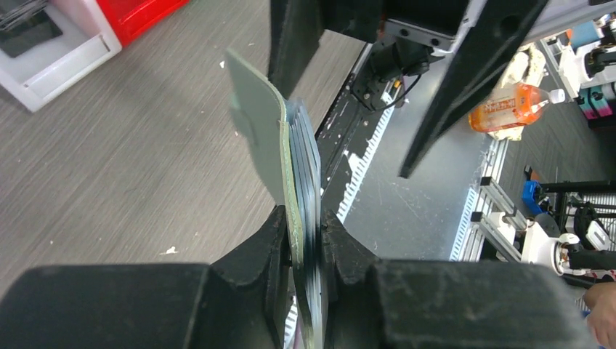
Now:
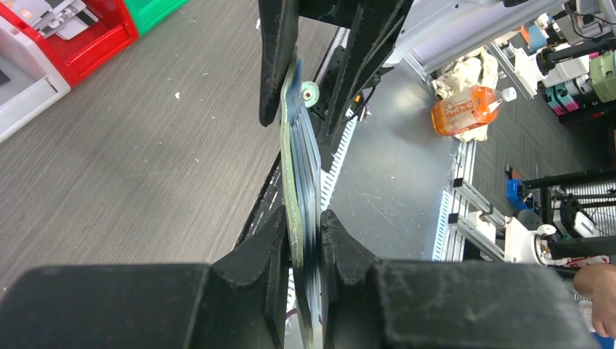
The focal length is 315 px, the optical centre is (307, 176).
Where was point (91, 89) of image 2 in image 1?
[140, 50]
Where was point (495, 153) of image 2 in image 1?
[517, 152]
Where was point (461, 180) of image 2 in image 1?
[489, 179]
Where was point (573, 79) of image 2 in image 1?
[611, 83]
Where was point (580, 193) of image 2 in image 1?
[597, 202]
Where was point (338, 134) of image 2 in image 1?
[374, 119]
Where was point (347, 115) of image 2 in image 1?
[385, 100]
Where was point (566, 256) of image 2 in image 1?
[586, 267]
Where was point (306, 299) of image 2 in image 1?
on the gripper
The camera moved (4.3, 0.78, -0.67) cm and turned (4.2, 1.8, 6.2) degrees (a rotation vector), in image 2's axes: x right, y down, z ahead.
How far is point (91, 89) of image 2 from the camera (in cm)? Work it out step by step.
In image 1: (140, 50)
Lens distortion: small
With the camera's turn undone = (140, 50) rotated by (-4.2, -1.8, -6.2) degrees = (120, 93)
Shift in x = 120 − 91 = 29 px
Pixels from centre = 120 − 307 = -187 px
Depth = (focal length × move right − pixels from centre × move ahead) ÷ shift = (315 × 4.3 − (-187) × (-0.67)) ÷ 29 = (1354.5 − 125.29) ÷ 29 = 1229.21 ÷ 29 = 42.4 cm
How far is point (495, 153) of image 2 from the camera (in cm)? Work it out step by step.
In image 1: (517, 152)
Lens distortion: small
With the camera's turn undone = (517, 152) rotated by (-4.2, -1.8, -6.2) degrees = (499, 154)
Shift in x = 499 − 495 = 4 px, too small to triangulate
Depth by eye ≈ 321.5 cm
